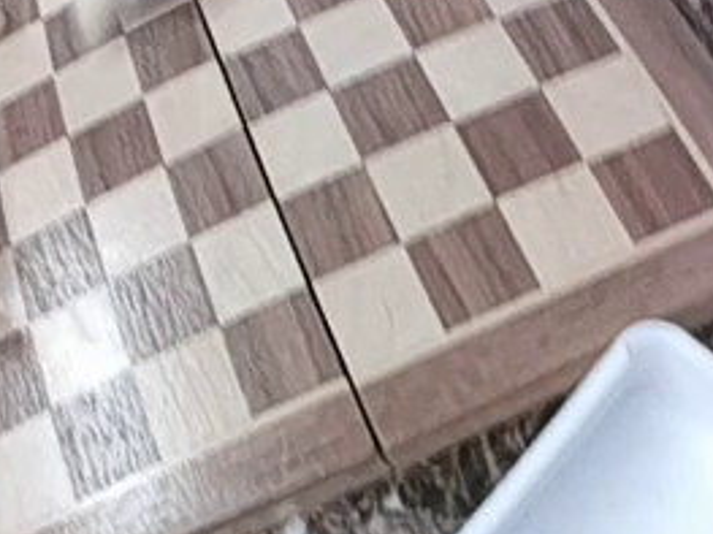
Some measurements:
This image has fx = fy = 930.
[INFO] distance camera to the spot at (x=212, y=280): 0.275 meters
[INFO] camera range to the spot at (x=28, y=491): 0.261 meters
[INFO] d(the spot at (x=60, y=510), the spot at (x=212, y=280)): 0.081 meters
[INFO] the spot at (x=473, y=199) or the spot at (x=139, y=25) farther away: the spot at (x=139, y=25)
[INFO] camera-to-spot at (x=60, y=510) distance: 0.256 meters
